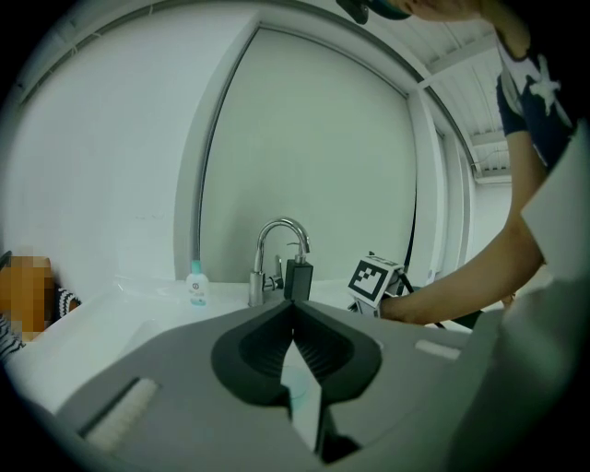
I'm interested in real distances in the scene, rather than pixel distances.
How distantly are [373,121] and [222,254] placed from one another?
1253mm

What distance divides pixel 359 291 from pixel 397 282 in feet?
0.251

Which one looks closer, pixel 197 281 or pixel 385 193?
pixel 197 281

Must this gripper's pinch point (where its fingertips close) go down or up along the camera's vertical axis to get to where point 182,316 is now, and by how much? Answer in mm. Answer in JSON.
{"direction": "down", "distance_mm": 153}

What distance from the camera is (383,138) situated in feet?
2.559

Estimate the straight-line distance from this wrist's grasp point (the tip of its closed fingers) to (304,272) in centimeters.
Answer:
27.4

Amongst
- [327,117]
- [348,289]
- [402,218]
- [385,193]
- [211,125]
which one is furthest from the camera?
[402,218]

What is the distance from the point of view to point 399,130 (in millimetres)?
840

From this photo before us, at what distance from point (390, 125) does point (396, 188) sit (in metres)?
0.524

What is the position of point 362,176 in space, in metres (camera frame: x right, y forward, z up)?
(0.405, 0.742, 0.351)

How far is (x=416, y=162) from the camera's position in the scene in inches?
37.33

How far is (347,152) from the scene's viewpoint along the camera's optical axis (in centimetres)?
68.9

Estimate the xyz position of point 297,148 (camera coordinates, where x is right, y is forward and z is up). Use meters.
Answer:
(0.013, 0.599, 0.413)

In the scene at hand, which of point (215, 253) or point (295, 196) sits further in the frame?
point (295, 196)

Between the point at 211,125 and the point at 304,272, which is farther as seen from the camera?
the point at 211,125

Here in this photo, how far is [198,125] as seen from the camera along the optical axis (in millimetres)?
367

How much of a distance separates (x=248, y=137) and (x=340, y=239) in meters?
0.674

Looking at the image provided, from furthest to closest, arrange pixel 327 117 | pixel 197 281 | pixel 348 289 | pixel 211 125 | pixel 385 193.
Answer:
pixel 385 193 → pixel 327 117 → pixel 211 125 → pixel 197 281 → pixel 348 289

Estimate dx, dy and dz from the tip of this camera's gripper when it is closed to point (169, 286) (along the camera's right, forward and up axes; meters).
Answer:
(-0.401, 0.225, -0.106)

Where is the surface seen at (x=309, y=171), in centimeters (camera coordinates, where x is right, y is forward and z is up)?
(7.1, 63.1, 31.1)

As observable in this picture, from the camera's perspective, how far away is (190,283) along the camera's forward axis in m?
0.299

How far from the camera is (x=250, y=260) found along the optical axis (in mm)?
587

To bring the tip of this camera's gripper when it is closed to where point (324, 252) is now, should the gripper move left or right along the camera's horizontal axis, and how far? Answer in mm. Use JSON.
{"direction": "right", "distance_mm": 145}

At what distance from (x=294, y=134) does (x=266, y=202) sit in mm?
367

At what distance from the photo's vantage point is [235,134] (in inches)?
19.79

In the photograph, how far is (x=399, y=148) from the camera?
0.849 m

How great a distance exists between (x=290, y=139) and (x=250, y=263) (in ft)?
1.980
